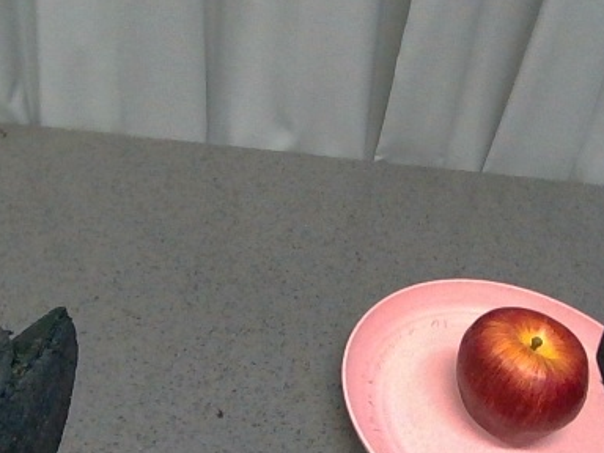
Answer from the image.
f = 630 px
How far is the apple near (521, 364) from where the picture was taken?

38.0 centimeters.

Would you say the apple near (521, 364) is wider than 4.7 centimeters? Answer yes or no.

Yes.

